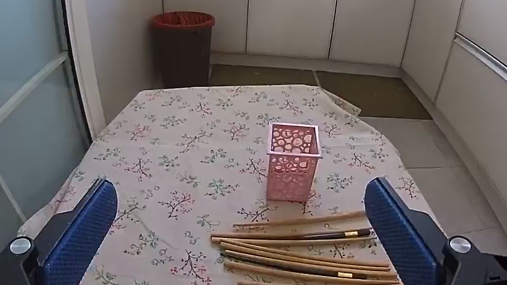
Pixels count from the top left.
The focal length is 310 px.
### Farther one, the pink perforated holder or the wooden chopstick at pixel (241, 284)?
The pink perforated holder.

### Is the breadth of the pink perforated holder smaller than 0.1m? (yes/no)
Yes.

### I need the length of the pink perforated holder. I need it in meters.
Approximately 0.121m.

